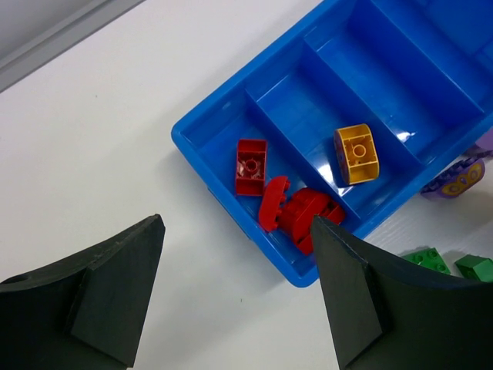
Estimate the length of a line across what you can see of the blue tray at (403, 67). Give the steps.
Physical size ≈ 19.4 cm
Edges: (292, 28), (425, 183)
Apparent size = sqrt((425 - 292)^2 + (183 - 28)^2) = 204 px
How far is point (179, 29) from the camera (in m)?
0.390
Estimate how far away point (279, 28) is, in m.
0.382
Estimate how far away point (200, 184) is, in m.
0.369
